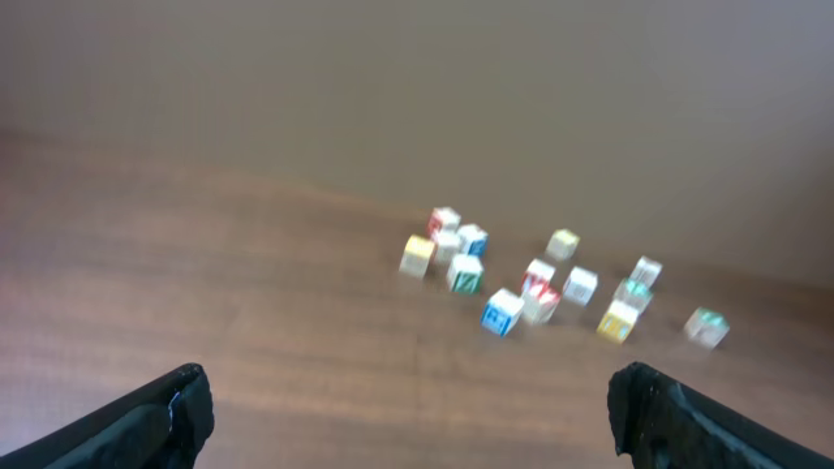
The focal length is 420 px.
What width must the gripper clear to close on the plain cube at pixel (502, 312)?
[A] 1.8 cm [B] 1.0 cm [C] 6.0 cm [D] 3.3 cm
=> [D] 3.3 cm
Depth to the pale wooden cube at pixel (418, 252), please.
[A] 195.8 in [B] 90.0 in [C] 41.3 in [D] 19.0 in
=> [D] 19.0 in
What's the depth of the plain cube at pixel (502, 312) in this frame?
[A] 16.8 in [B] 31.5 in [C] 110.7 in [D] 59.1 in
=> [A] 16.8 in
